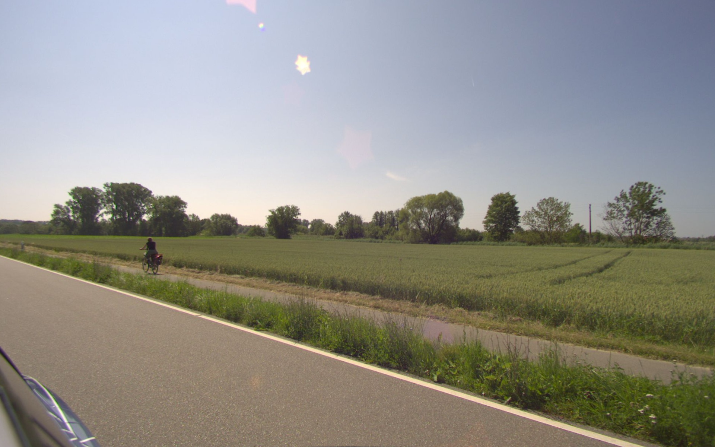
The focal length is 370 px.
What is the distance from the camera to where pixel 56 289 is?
34.1ft

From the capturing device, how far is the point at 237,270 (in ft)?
52.7

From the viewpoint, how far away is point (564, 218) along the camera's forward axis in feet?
262

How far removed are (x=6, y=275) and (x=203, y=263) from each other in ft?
24.0

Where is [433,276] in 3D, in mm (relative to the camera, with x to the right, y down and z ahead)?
(2808, 1826, 12845)

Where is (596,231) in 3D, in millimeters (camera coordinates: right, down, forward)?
(52519, 1873, 79708)

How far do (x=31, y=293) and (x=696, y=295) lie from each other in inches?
677

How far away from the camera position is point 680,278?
16.0 m

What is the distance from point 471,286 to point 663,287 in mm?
6280

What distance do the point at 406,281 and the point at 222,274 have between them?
9.32 metres

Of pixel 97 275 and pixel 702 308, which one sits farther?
pixel 97 275

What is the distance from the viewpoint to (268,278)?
1464cm

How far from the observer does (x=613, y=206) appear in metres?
77.8

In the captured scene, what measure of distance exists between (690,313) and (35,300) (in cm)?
1330

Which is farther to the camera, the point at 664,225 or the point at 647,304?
the point at 664,225

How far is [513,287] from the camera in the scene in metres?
9.91

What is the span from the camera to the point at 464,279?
12.2 metres

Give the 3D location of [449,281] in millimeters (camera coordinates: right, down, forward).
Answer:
(2952, 1729, 11277)

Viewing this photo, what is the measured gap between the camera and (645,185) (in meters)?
74.0

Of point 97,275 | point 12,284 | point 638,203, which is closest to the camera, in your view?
point 12,284

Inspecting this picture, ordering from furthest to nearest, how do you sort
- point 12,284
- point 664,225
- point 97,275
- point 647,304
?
1. point 664,225
2. point 97,275
3. point 12,284
4. point 647,304

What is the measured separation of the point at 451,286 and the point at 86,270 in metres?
12.2

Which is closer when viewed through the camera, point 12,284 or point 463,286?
point 463,286
